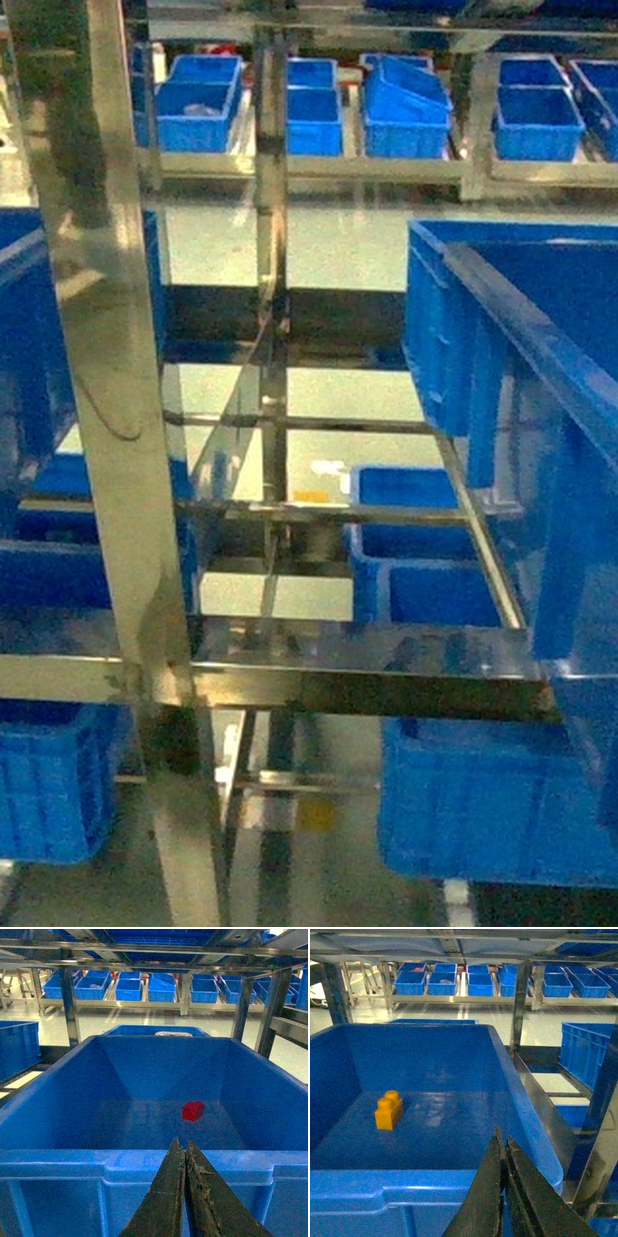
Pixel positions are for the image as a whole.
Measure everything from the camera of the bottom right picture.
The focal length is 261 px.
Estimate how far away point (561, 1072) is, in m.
1.050
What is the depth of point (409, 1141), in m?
0.482
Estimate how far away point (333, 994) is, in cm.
91.5
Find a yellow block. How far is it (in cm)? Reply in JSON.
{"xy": [388, 1110], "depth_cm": 49.0}
